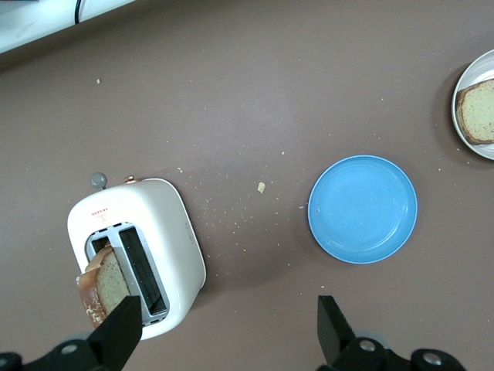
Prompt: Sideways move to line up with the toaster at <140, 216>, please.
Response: left 5.5 inches

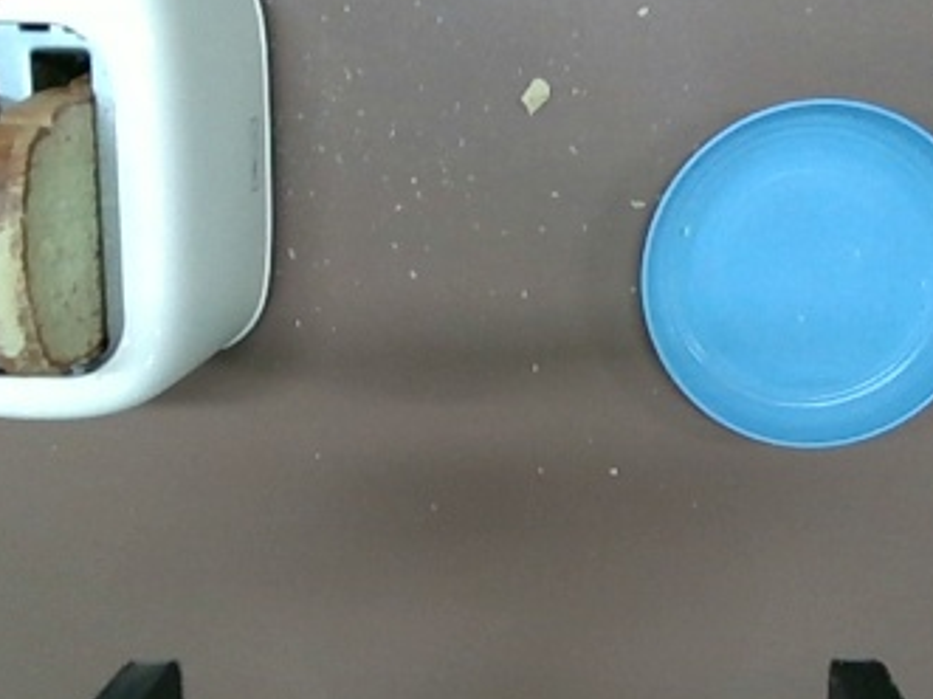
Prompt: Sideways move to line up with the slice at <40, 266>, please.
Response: left 7.6 inches

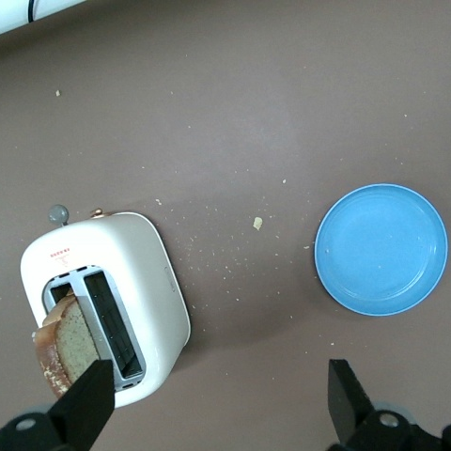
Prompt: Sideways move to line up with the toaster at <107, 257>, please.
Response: left 5.7 inches

